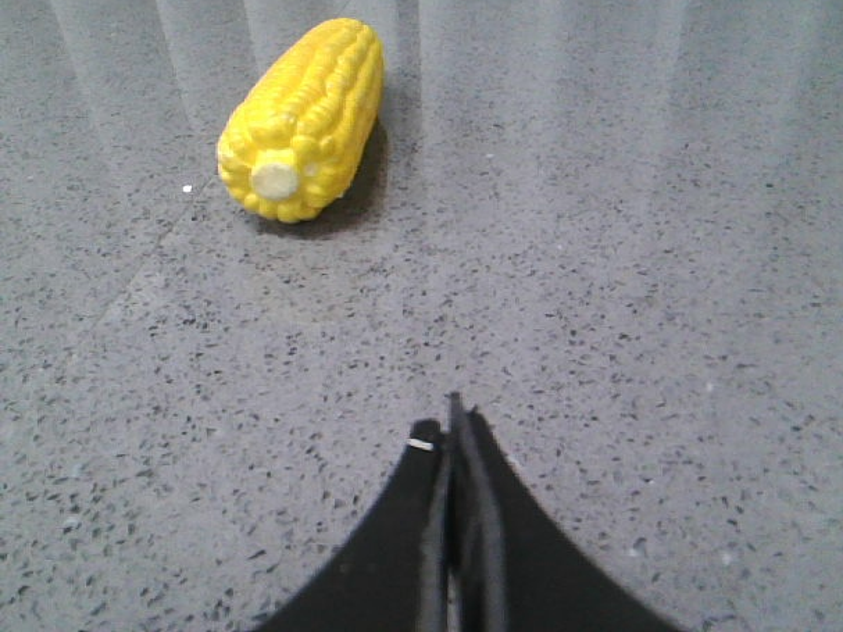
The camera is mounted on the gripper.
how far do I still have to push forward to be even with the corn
14 cm
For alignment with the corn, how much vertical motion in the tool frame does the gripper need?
up: 3 cm
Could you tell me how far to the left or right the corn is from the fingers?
left: 5 cm
